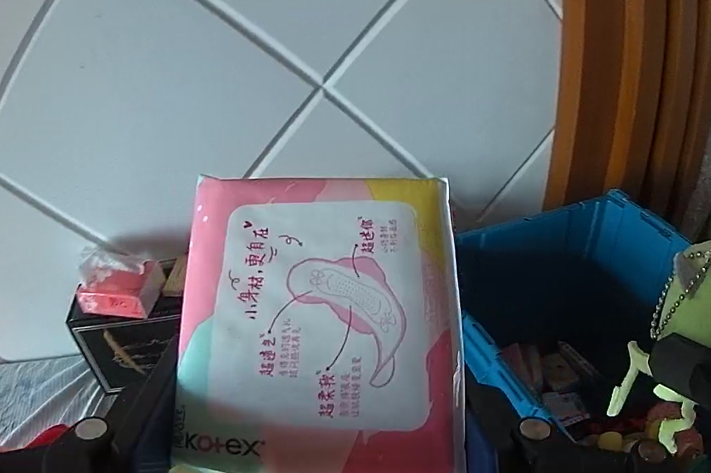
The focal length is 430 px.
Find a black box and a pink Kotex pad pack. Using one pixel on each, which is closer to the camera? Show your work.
Black box: pixel (121, 348), depth ≈ 63.3 cm
Pink Kotex pad pack: pixel (321, 341), depth ≈ 9.2 cm
Compare the depths: 9.2 < 63.3
Answer: pink Kotex pad pack
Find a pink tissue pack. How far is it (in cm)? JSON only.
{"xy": [117, 285], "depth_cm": 58.8}
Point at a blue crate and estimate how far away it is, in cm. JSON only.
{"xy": [577, 264], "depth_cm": 60.3}
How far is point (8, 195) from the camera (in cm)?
61.2
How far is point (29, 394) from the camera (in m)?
0.687
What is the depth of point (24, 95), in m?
0.543
